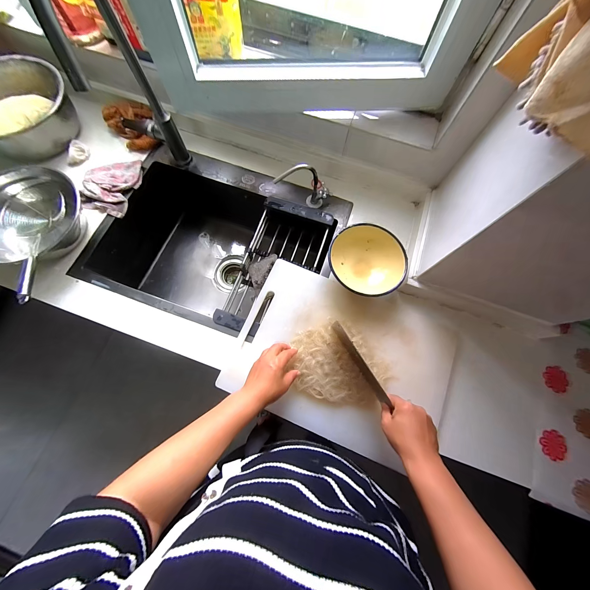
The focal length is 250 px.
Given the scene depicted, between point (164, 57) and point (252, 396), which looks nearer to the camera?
point (252, 396)

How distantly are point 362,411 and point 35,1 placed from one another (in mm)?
750

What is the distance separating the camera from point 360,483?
0.36 metres

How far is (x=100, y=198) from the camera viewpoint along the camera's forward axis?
57.6cm

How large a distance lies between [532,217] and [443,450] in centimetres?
60.6

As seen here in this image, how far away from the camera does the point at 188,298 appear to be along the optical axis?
0.75 meters

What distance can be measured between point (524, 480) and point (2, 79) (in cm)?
147.9

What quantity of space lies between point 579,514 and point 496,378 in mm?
246

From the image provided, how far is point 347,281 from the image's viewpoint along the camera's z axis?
1.841 ft

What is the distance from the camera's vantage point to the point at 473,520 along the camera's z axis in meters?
0.30

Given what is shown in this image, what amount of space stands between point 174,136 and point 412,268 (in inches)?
25.11

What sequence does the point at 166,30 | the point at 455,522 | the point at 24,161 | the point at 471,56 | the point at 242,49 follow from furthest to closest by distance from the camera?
the point at 24,161
the point at 242,49
the point at 471,56
the point at 166,30
the point at 455,522

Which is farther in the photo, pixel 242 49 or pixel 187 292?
pixel 187 292

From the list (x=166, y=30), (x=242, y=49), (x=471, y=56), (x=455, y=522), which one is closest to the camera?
(x=455, y=522)

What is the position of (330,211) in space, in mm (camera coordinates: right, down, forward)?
(93, -217, 643)

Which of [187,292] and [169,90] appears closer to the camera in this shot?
[169,90]

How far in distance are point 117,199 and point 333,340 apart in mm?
606

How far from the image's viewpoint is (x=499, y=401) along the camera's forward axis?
20.34 inches

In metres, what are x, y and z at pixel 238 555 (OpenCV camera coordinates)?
(-0.042, 0.192, 0.182)

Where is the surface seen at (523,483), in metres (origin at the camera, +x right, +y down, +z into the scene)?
(0.437, 0.359, 0.473)

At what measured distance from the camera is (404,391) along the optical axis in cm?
50.0

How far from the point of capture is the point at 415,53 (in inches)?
19.55

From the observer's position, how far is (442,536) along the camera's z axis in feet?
0.99
